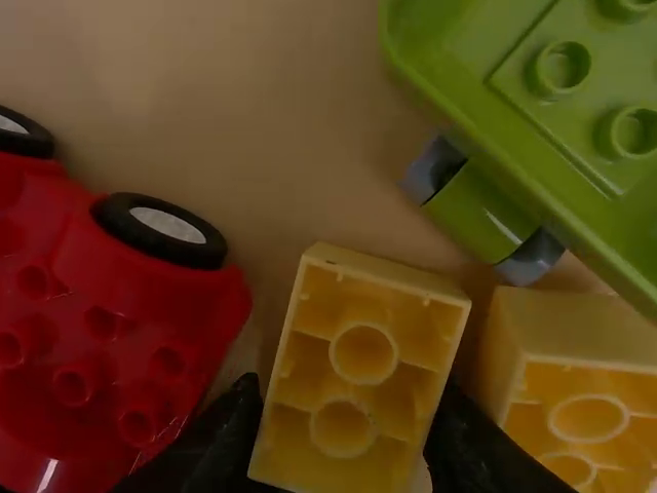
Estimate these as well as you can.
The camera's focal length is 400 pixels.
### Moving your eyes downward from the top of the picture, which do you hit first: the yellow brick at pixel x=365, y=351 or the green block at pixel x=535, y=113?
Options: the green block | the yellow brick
the green block

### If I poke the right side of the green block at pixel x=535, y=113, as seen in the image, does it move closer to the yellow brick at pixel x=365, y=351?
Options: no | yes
yes

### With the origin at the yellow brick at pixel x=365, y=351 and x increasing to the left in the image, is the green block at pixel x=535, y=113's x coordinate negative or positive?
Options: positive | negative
negative

